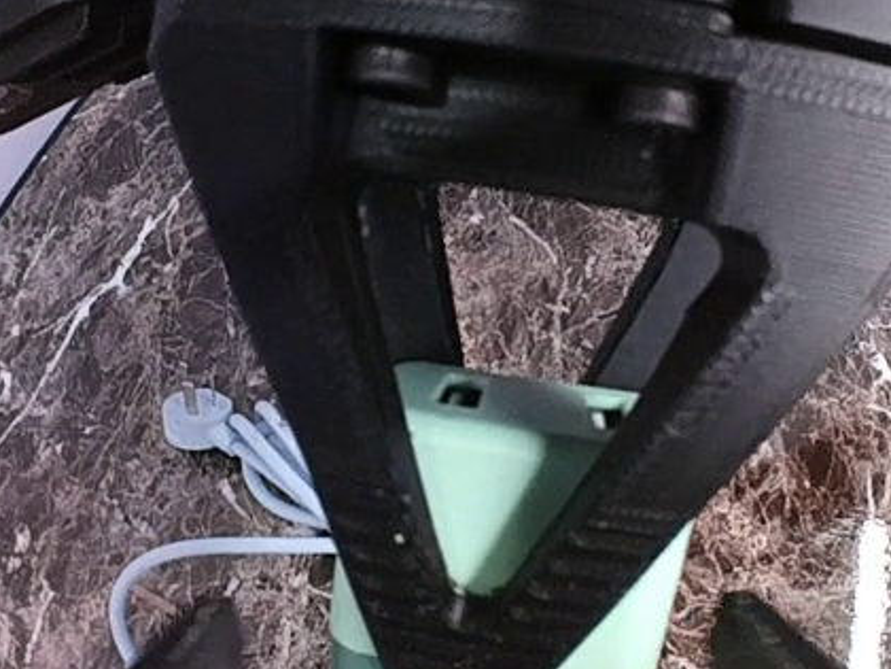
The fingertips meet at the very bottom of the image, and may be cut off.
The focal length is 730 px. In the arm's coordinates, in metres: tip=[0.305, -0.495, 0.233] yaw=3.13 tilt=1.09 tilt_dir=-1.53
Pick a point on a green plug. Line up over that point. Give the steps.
Green plug: at (518, 474)
Going straight down, the gripper lands at: (485, 638)
Offset right in the picture ≈ 0.007 m
Offset up in the picture ≈ 0.013 m
Picture right, in the arm's axes = (cos(yaw), sin(yaw)) = (cos(3.13), sin(3.13)) = (-1.000, 0.012)
Picture up, in the arm's axes = (-sin(yaw), cos(yaw)) = (-0.012, -1.000)
Move = offset right · picture right + offset up · picture up = 0.007 · (-1.000, 0.012) + 0.013 · (-0.012, -1.000) = (-0.007, -0.013) m
New position = tip + move = (0.305, -0.495) + (-0.007, -0.013) = (0.298, -0.508) m
Distance to move = √((-0.007)² + (-0.013)²) = 0.015 m
Lined up before the move (within 0.02 m)? 0.015 < 0.02, so yes
